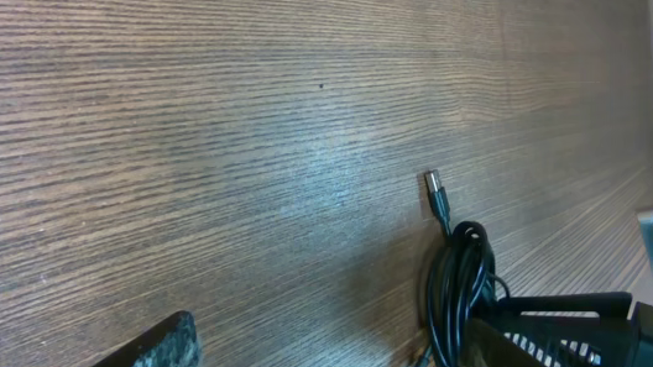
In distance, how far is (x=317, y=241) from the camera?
20.3 cm

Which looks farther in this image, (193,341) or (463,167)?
(463,167)

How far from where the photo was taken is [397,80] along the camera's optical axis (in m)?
0.24

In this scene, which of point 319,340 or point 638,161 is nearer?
point 319,340

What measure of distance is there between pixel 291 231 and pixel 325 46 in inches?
3.87

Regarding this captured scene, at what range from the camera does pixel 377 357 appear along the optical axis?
0.23 metres

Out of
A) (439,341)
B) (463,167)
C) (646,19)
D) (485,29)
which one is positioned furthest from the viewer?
(646,19)

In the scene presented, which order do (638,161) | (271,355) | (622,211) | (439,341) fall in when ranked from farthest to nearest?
(638,161)
(622,211)
(439,341)
(271,355)

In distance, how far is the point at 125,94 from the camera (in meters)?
0.15

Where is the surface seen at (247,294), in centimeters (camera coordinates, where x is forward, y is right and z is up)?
(17.9, -3.5, -5.0)

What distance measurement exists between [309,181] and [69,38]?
11.3 cm

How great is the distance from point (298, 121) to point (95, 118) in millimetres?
88

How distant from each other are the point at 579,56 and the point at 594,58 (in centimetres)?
4.6

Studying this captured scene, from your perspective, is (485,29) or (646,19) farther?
(646,19)

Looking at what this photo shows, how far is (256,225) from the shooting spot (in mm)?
183

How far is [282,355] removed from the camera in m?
0.19

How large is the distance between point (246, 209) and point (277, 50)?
0.255 feet

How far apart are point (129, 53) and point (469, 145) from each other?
0.743 feet

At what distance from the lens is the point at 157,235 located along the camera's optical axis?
0.513 ft

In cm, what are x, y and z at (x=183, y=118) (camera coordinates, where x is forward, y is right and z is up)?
(16.5, -5.8, 2.7)

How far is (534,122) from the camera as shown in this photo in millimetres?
356

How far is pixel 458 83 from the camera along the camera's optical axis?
0.28 meters

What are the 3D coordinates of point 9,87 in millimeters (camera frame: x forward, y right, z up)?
(131, -102, 31)
